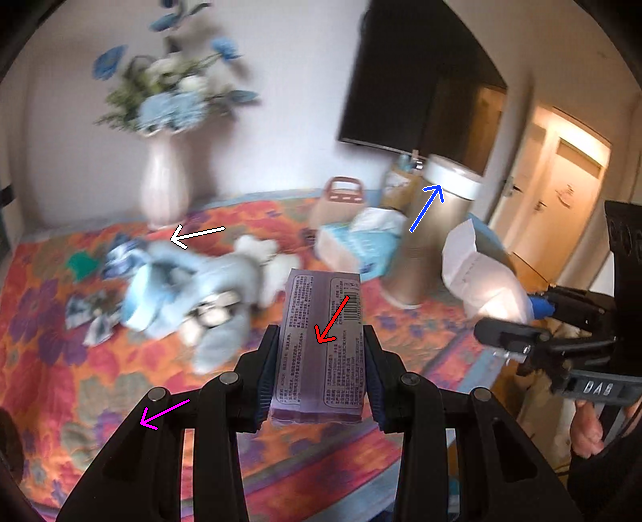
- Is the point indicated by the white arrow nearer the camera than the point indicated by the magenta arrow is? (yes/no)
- no
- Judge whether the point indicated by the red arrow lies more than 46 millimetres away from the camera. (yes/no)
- yes
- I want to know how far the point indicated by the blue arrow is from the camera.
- Around 232 millimetres.
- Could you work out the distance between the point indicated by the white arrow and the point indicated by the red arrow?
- That's roughly 297 millimetres.
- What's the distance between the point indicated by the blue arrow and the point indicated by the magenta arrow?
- About 293 millimetres apart.
